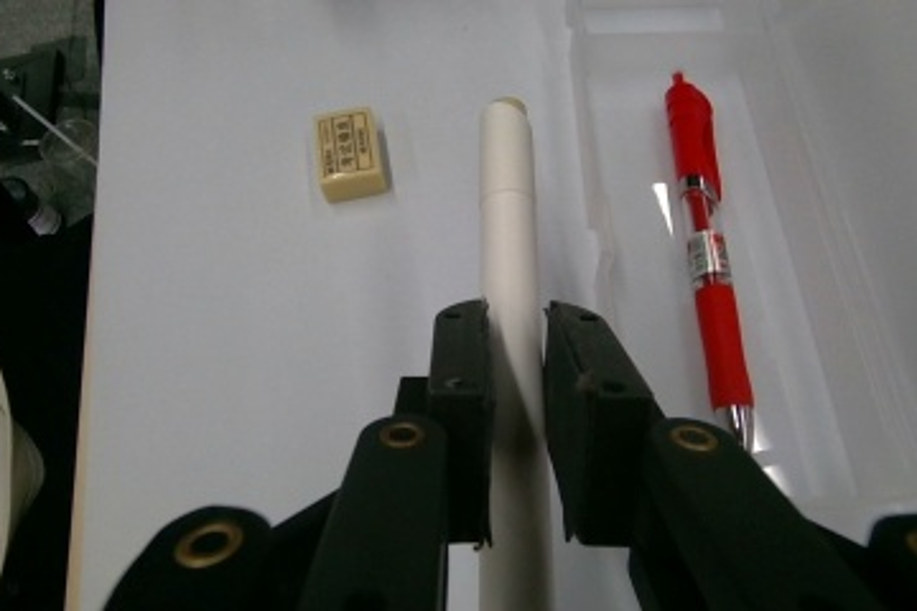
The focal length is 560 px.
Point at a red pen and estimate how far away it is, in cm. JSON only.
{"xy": [689, 103], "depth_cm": 20.5}
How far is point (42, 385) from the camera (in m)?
0.29
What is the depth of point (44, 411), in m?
0.29
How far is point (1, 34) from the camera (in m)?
1.34
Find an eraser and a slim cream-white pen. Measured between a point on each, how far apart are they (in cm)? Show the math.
Eraser: at (347, 133), depth ≈ 20.4 cm
Slim cream-white pen: at (515, 561), depth ≈ 8.2 cm
Gap in the image plane ≈ 11.3 cm
Depth gap = 20.4 − 8.2 = 12.2 cm
Straight-line distance = √(gap in the image plane² + depth gap²) = √(11.3² + 12.2²) = 16.6 cm
